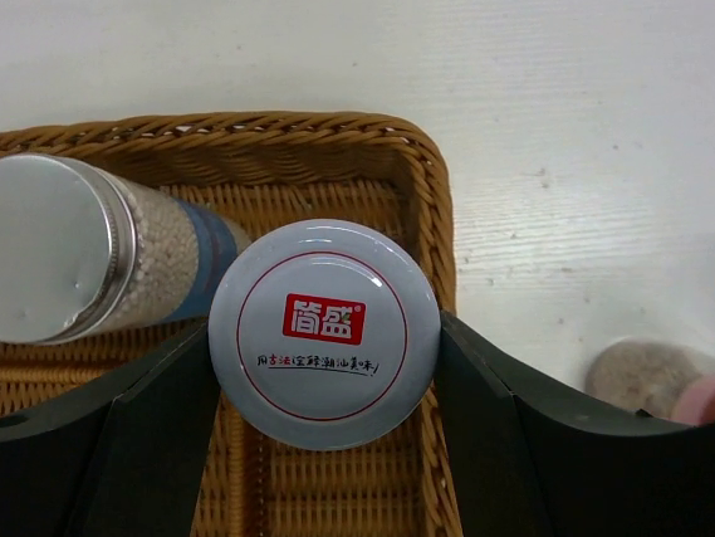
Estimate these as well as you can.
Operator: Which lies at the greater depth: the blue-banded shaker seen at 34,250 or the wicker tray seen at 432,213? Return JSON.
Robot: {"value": "wicker tray"}
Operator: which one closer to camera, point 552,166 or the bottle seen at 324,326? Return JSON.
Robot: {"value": "bottle seen at 324,326"}
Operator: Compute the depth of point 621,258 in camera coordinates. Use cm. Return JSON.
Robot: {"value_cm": 28.5}
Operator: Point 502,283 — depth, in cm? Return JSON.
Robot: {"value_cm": 28.9}
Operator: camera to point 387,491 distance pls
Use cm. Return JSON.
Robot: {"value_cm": 27.5}
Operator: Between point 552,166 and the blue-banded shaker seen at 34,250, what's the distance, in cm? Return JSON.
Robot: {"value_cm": 26.4}
